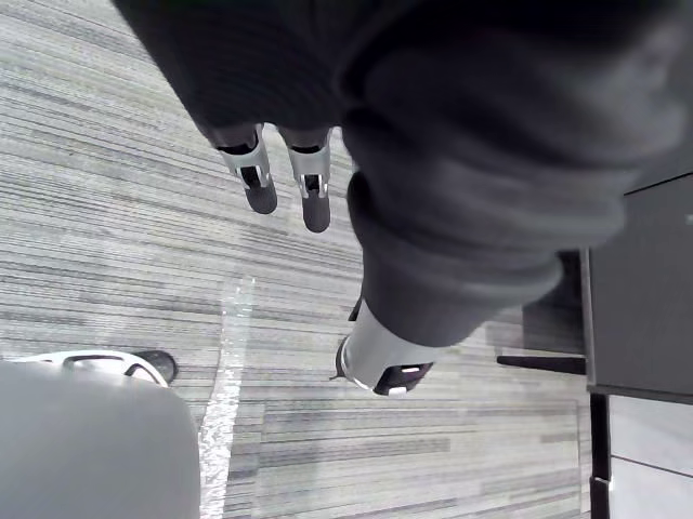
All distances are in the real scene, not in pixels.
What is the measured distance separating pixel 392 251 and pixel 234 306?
57.2 cm

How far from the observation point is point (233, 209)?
1.984 feet

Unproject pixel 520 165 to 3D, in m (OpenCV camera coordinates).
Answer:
(0.025, -0.016, 0.050)

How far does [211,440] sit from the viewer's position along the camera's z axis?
560mm

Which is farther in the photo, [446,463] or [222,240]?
[446,463]

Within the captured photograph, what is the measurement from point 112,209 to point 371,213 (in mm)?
606

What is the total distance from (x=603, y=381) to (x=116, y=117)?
0.98 metres

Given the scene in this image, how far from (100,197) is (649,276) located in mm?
925

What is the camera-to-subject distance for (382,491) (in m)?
0.69

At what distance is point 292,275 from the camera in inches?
25.30

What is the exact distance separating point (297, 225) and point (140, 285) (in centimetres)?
28.5

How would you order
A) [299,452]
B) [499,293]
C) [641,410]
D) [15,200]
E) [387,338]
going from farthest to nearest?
[641,410] → [299,452] → [15,200] → [387,338] → [499,293]

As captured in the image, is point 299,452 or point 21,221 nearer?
point 21,221

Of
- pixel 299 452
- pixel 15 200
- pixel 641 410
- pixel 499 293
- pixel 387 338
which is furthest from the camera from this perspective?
pixel 641 410

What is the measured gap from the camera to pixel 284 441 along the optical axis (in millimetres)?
613

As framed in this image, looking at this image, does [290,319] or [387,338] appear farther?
[290,319]

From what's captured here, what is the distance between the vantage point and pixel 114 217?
52.5 centimetres

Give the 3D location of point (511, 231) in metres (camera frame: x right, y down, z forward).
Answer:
(0.028, -0.007, 0.059)

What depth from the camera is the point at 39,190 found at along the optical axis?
0.49 metres

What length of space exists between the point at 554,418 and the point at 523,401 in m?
0.15

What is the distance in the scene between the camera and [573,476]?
964mm

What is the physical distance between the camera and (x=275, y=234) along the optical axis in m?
0.64

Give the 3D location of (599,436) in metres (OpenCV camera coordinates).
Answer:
(0.765, 0.512, 1.041)
